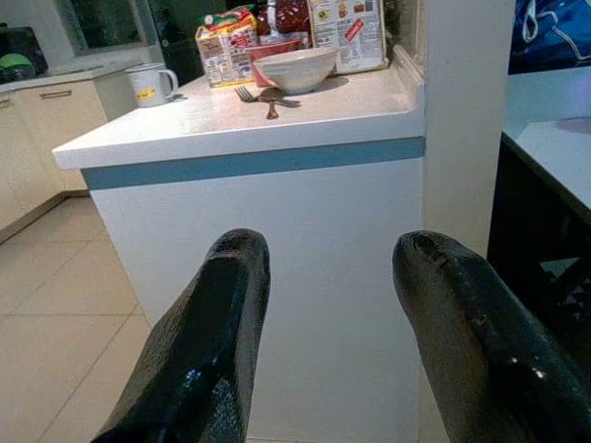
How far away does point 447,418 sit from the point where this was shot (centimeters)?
7.7
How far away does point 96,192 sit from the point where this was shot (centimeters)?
65.4
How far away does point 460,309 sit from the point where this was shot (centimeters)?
6.7
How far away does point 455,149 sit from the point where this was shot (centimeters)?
51.2
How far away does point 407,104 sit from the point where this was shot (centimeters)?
52.0
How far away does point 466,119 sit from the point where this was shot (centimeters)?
48.9
